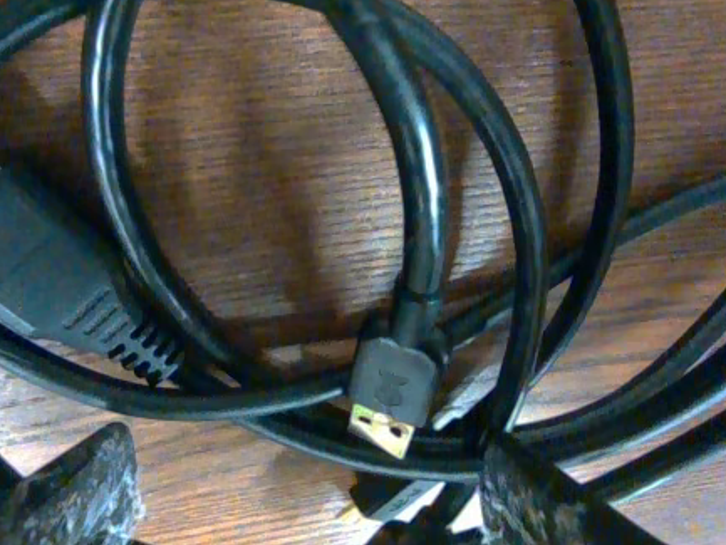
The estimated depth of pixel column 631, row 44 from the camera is 112 millimeters.
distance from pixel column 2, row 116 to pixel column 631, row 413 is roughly 132 millimeters
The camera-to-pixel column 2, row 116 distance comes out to 82 millimeters.
